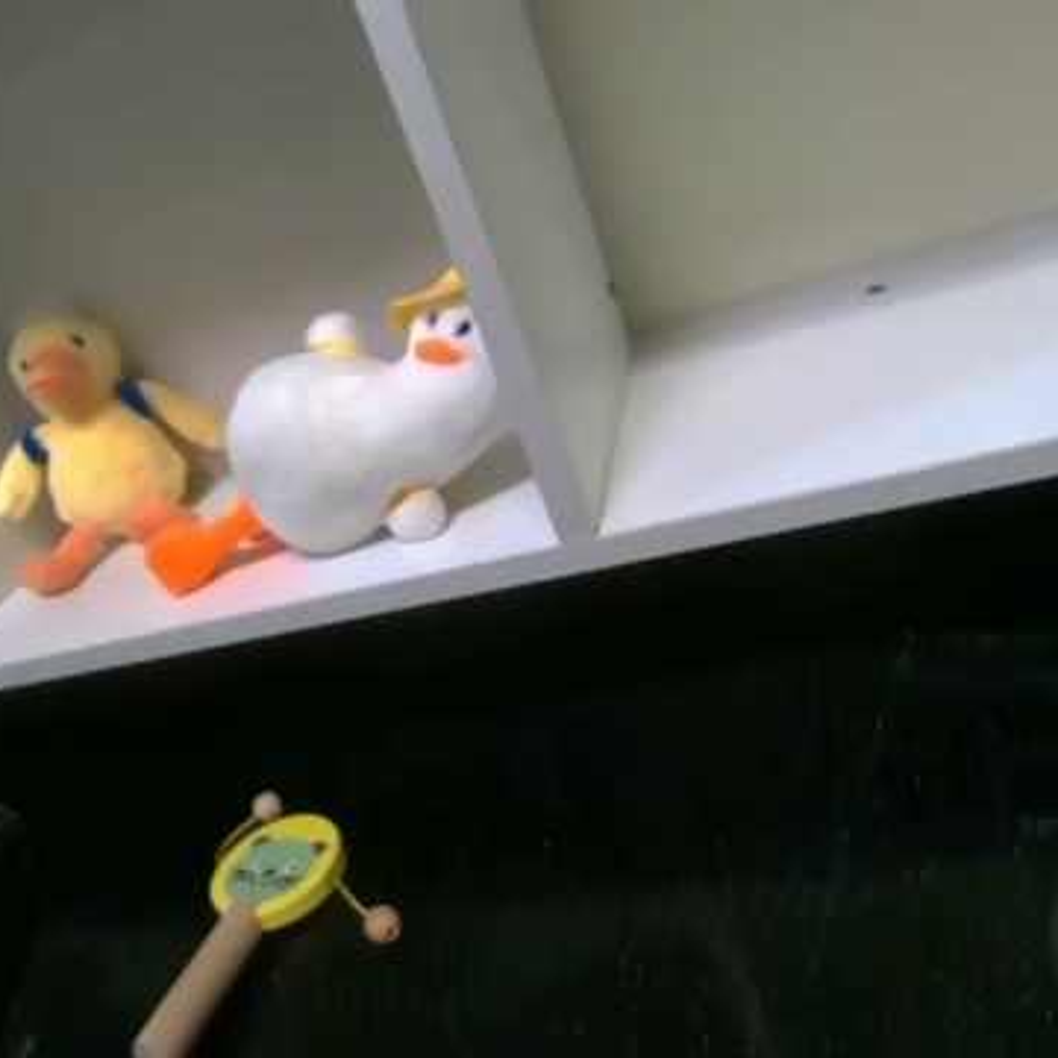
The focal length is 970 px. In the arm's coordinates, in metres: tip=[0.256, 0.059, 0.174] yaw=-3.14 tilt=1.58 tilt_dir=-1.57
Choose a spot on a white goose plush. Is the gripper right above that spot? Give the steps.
White goose plush: at (357, 427)
Where the gripper would land: below the image
Offset right in the image ≈ -0.069 m
Offset up in the image ≈ 0.247 m
Image right, in the arm's axes = (cos(yaw), sin(yaw)) = (cos(-3.14), sin(-3.14)) = (-1.000, -0.002)
Image up, in the arm's axes = (-sin(yaw), cos(yaw)) = (0.002, -1.000)
Move = offset right * image right + offset up * image up = -0.069 * (-1.000, -0.002) + 0.247 * (0.002, -1.000) = (0.069, -0.247) m
New position = tip + move = (0.256, 0.059) + (0.069, -0.247) = (0.325, -0.188) m
Distance to move = sqrt(0.069^2 + (-0.247)^2) = 0.256 m
Lined up (within 0.02 m)? 0.256 >= 0.02, so no
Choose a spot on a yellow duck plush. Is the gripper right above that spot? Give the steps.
Yellow duck plush: at (107, 456)
Where the gripper would land: below the image
Offset right in the image ≈ -0.217 m
Offset up in the image ≈ 0.346 m
Image right, in the arm's axes = (cos(yaw), sin(yaw)) = (cos(-3.14), sin(-3.14)) = (-1.000, -0.002)
Image up, in the arm's axes = (-sin(yaw), cos(yaw)) = (0.002, -1.000)
Move = offset right * image right + offset up * image up = -0.217 * (-1.000, -0.002) + 0.346 * (0.002, -1.000) = (0.218, -0.346) m
New position = tip + move = (0.256, 0.059) + (0.218, -0.346) = (0.474, -0.287) m
Distance to move = sqrt(0.218^2 + (-0.346)^2) = 0.409 m
Lined up (within 0.02 m)? 0.409 >= 0.02, so no
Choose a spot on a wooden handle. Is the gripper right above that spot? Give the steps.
Wooden handle: at (192, 997)
Where the gripper would land: below the image
Offset right in the image ≈ -0.166 m
Offset up in the image ≈ 0.127 m
Image right, in the arm's axes = (cos(yaw), sin(yaw)) = (cos(-3.14), sin(-3.14)) = (-1.000, -0.002)
Image up, in the arm's axes = (-sin(yaw), cos(yaw)) = (0.002, -1.000)
Move = offset right * image right + offset up * image up = -0.166 * (-1.000, -0.002) + 0.127 * (0.002, -1.000) = (0.166, -0.127) m
New position = tip + move = (0.256, 0.059) + (0.166, -0.127) = (0.422, -0.068) m
Distance to move = sqrt(0.166^2 + (-0.127)^2) = 0.209 m
Lined up (within 0.02 m)? 0.209 >= 0.02, so no
